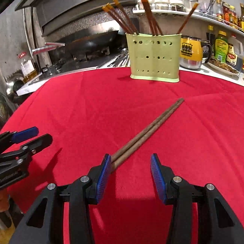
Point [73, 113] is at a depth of 23.7 centimeters.
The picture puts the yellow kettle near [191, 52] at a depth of 29.9 centimeters.
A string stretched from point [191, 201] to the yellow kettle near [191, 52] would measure 43.7 centimeters.
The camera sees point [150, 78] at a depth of 29.0 centimeters.
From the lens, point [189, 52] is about 30.5 centimeters away.
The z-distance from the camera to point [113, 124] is 19.2 centimeters.
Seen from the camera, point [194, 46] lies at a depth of 27.9 centimeters.
